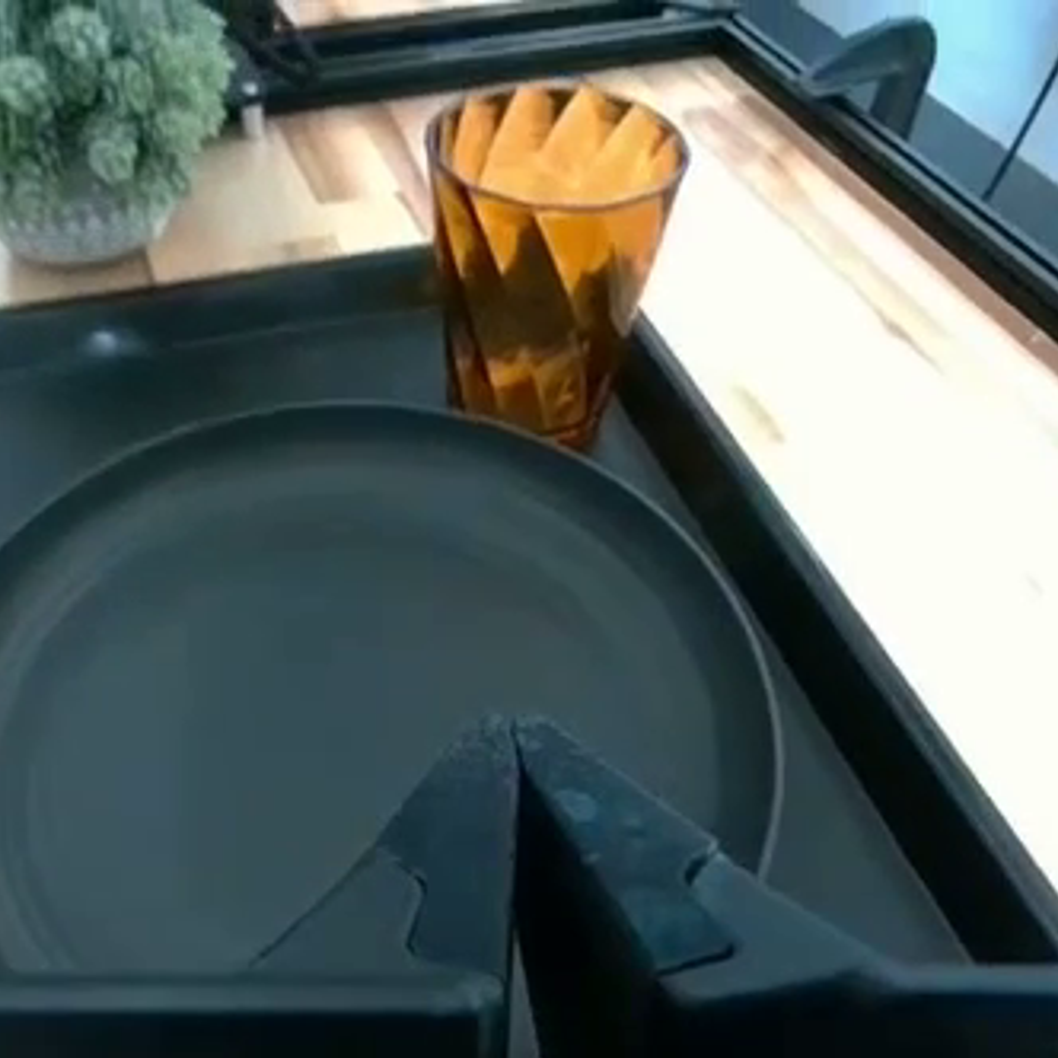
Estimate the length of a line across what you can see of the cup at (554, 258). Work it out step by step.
True size ≈ 7.6 cm
Edge pixels: (435, 218), (641, 287)
Size in pixels = sqrt((641 - 435)^2 + (287 - 218)^2) = 217 px
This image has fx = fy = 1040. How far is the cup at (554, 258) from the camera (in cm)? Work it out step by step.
Distance = focal length * true size / size in pixels = 1040 * 7.6 / 217 = 36.4 cm
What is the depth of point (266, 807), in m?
0.303
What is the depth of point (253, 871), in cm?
29.1
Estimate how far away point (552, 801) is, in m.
0.084
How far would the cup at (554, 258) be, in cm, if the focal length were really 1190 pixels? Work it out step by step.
Distance = focal length * true size / size in pixels = 1190 * 7.6 / 217 = 41.7 cm
